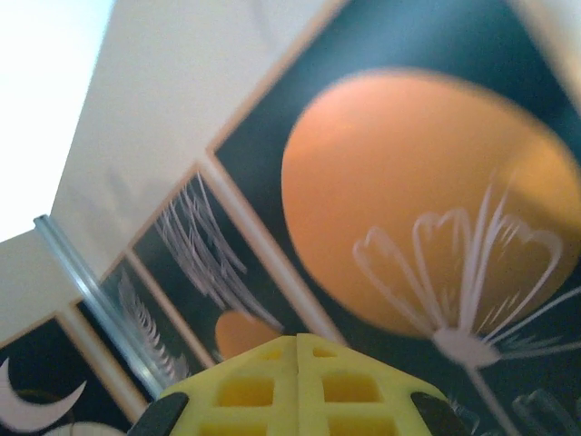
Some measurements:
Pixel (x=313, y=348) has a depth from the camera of 8.2cm.
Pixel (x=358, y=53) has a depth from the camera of 27.8cm.
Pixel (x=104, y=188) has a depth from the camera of 62.8cm.
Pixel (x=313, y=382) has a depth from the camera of 6.6cm.
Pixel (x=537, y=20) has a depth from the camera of 21.1cm.
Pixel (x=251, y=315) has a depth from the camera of 53.3cm.
